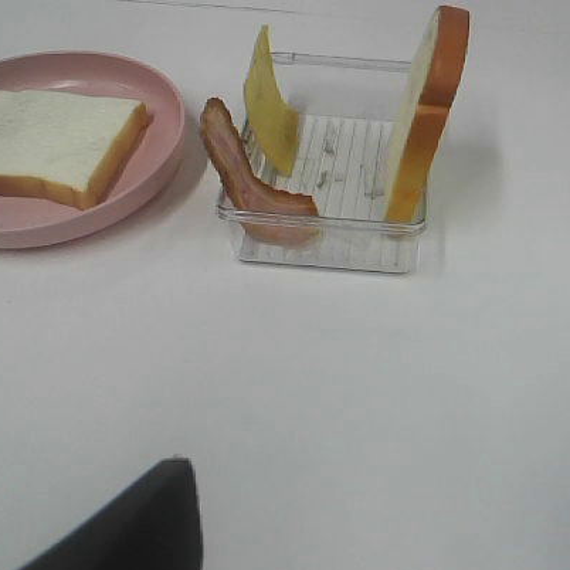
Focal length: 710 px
**Question:** The bacon strip right of the gripper? Write 1 for yes and 0 for no.
**Answer:** 0

**Question:** How far to go forward till I'm level with the bacon strip?
**Answer:** About 35.8 cm.

